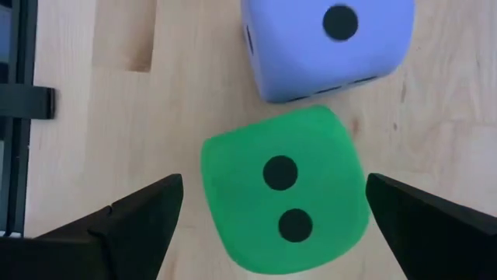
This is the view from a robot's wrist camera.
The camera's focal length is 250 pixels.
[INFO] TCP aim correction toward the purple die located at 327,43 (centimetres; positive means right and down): (3, -6)
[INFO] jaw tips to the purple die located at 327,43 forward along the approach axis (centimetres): 3
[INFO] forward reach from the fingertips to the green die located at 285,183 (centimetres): 1
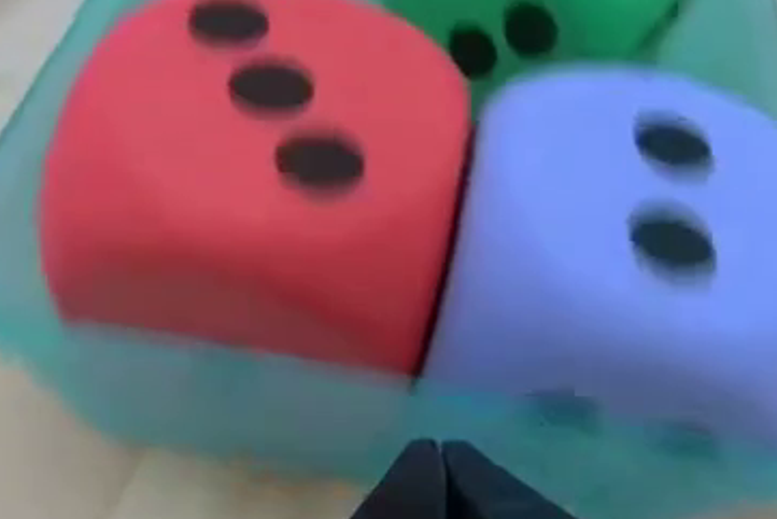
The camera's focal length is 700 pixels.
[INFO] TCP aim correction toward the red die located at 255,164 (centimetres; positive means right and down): (-3, -4)
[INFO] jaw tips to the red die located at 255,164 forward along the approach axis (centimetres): 4
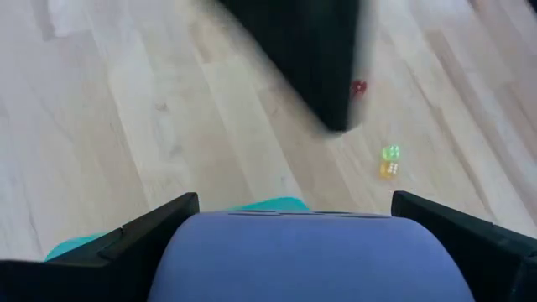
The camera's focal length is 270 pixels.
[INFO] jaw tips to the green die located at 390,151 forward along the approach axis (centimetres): 19
